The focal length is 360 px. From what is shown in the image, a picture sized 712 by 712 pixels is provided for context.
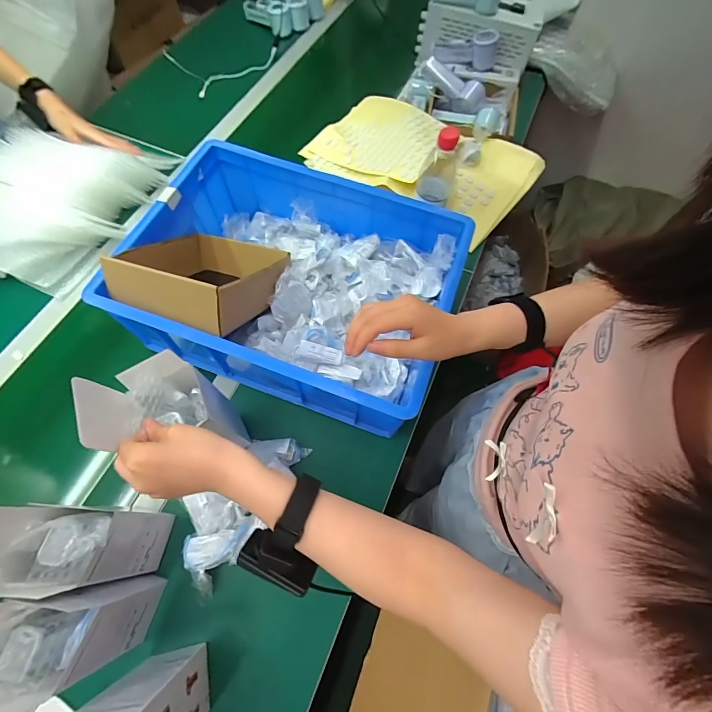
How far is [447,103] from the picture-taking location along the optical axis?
811 millimetres

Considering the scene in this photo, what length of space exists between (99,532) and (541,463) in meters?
0.41

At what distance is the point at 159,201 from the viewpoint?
541 mm

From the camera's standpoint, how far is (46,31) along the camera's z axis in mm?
930

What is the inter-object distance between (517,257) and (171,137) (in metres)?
1.21

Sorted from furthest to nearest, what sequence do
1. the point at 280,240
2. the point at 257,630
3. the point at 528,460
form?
the point at 280,240
the point at 257,630
the point at 528,460

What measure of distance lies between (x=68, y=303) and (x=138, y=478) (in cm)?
52.2

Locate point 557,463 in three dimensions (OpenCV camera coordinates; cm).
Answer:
(13.3, 7.1, 23.4)

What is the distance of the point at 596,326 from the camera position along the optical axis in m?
0.26

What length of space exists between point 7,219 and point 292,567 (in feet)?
2.35

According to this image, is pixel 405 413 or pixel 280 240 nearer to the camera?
pixel 405 413

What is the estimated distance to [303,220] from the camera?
0.65 m

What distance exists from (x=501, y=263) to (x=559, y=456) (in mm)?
1289

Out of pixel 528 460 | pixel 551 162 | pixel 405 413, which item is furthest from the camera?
pixel 551 162

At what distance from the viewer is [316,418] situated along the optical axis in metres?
0.58

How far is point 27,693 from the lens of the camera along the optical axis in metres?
0.31

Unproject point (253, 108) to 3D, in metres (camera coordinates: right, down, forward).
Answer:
(-0.299, -0.718, 1.032)

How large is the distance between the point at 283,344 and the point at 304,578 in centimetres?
33.3

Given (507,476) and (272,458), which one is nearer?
(507,476)

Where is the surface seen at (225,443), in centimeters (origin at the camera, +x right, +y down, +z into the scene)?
(-12.0, 8.1, 32.8)

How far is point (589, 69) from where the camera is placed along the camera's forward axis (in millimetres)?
1000

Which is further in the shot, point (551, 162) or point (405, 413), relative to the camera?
point (551, 162)

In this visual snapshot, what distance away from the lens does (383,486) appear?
55.4cm
